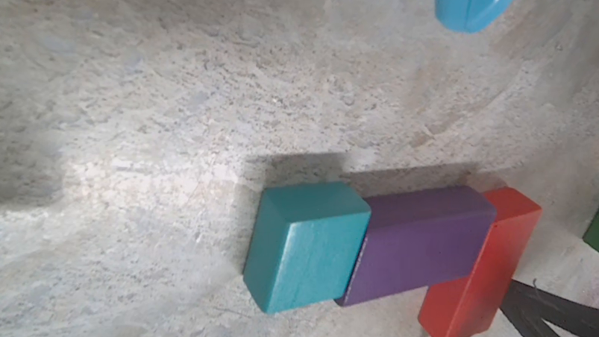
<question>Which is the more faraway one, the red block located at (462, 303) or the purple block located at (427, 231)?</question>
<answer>The red block, I'd say.</answer>
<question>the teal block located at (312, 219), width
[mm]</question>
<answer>Maybe 31 mm.</answer>
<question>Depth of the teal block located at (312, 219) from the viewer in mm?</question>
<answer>133 mm.</answer>
